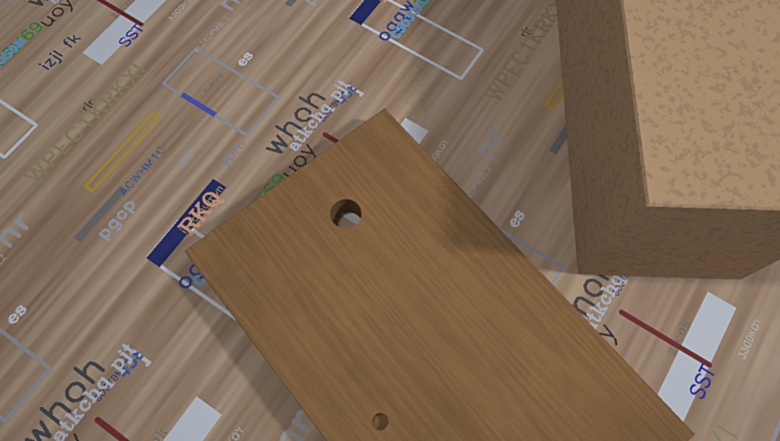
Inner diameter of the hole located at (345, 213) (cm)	1.4
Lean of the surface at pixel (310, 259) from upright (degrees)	90
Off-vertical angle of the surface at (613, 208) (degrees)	0
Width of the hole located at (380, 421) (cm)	0.6
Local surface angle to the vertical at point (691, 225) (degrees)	0
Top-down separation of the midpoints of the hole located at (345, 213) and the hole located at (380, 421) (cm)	8.7
